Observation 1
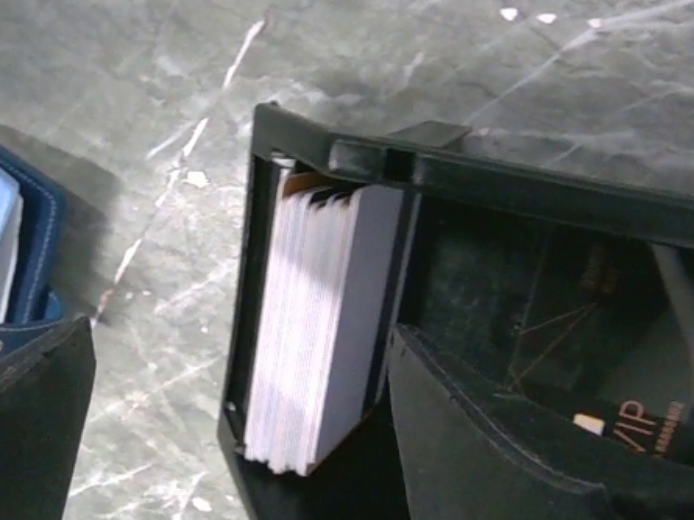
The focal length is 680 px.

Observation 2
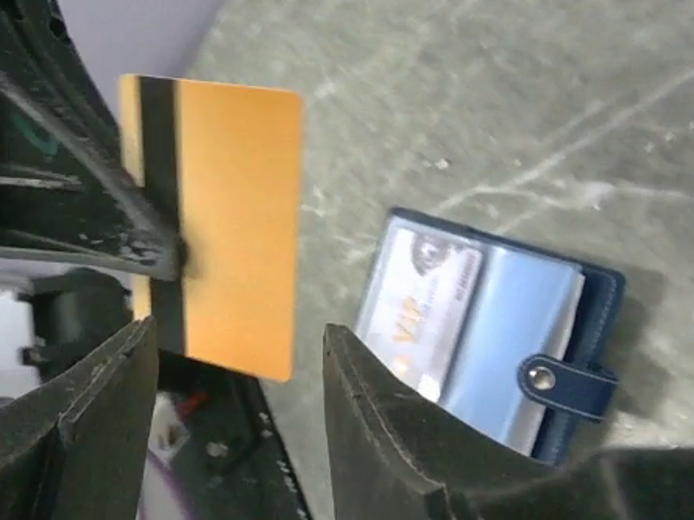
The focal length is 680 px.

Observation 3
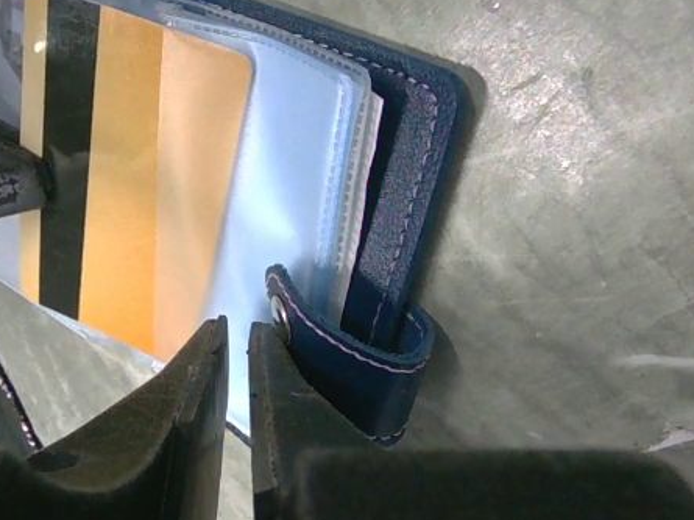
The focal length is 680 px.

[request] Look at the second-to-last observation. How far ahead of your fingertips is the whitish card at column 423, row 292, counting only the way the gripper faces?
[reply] Around 5.6 in to go.
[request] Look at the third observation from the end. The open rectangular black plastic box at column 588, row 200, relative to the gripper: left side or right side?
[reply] Right!
